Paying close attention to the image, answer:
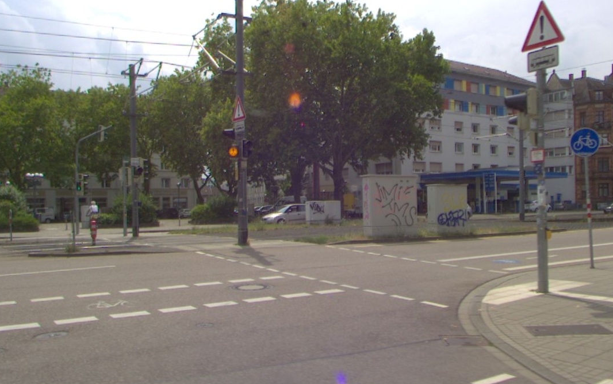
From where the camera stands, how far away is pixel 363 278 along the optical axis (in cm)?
1107

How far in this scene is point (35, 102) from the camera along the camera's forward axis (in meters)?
60.4

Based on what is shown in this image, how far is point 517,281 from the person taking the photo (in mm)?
10497

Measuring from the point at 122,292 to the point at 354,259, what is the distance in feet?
21.1

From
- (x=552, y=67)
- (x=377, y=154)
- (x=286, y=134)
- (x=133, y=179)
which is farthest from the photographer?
(x=377, y=154)

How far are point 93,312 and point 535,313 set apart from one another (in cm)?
611

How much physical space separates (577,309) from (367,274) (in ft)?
15.3

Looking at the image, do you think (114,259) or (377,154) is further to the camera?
(377,154)

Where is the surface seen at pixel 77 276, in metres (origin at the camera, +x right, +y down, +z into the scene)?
(-4.68, 1.65, 11.56)

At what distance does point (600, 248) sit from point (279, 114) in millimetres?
33781

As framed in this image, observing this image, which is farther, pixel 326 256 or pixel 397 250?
pixel 397 250

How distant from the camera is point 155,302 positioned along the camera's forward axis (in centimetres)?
860

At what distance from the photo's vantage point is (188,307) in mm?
8216

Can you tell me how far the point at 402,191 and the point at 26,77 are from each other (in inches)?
2302

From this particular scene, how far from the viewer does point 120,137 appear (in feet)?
219

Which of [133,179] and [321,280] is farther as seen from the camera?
[133,179]

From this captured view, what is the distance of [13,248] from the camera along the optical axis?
18.3m

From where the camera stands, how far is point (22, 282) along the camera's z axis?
10.8 m

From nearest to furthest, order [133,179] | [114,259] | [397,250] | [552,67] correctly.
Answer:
1. [552,67]
2. [114,259]
3. [397,250]
4. [133,179]

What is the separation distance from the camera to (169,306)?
8.28 m

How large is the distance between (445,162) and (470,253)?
62.9 meters

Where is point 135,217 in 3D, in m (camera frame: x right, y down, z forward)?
(-12.61, 1.83, 41.79)

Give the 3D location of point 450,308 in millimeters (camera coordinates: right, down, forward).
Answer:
(2098, 1632, 8157)
